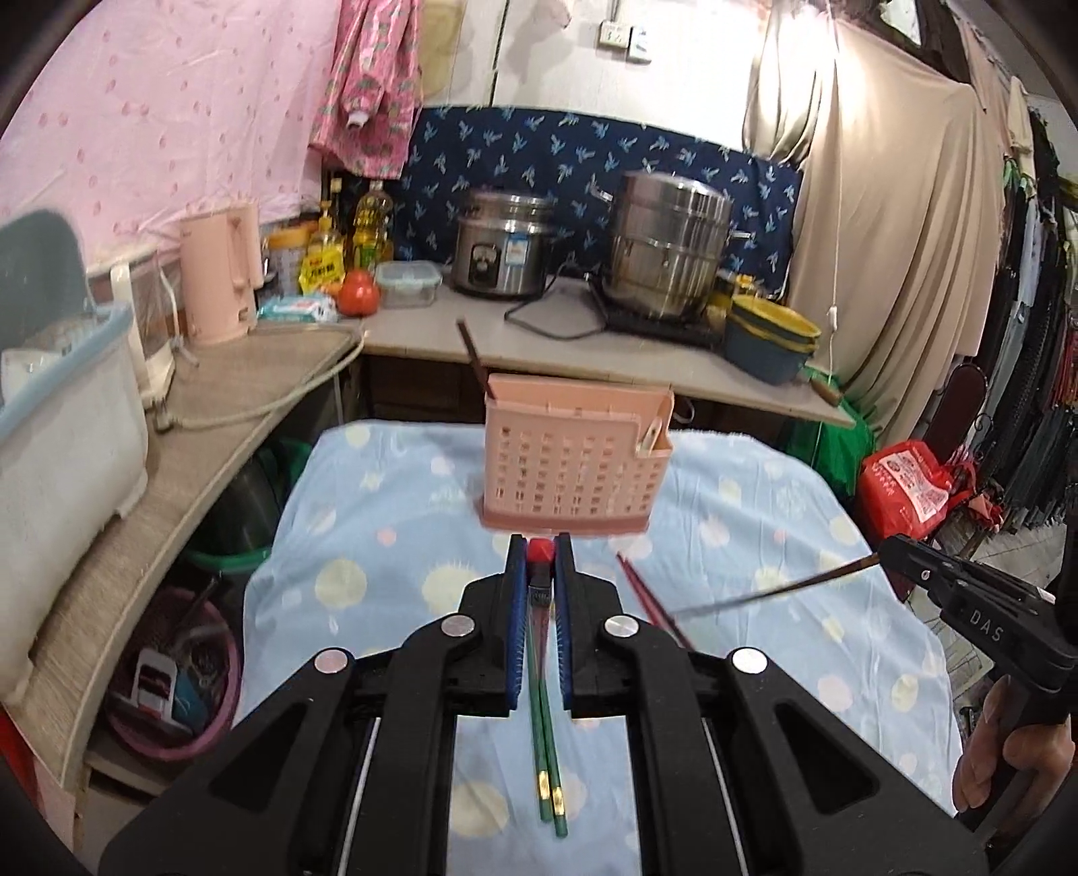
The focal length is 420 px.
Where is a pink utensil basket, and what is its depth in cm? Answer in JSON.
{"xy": [566, 460], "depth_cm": 37.9}
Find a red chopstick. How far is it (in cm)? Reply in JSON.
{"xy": [649, 600], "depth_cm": 36.5}
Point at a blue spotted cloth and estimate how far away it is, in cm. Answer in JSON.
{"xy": [548, 153], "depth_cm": 95.8}
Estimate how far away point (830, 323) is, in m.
0.817
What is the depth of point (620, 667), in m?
0.067
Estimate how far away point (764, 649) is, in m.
0.319
